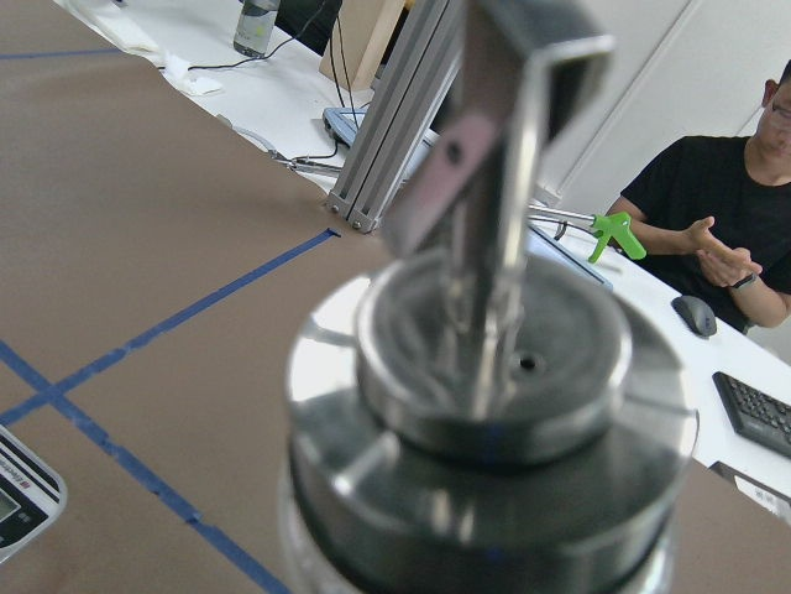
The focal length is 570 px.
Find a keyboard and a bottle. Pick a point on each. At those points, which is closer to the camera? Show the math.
Keyboard: at (759, 417), depth ≈ 93.3 cm
Bottle: at (253, 24), depth ≈ 118.3 cm
Compare the depths: 93.3 < 118.3
Closer to the camera: keyboard
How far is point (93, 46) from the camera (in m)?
0.734
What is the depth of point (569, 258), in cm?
106.2
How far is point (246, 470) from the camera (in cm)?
38.8
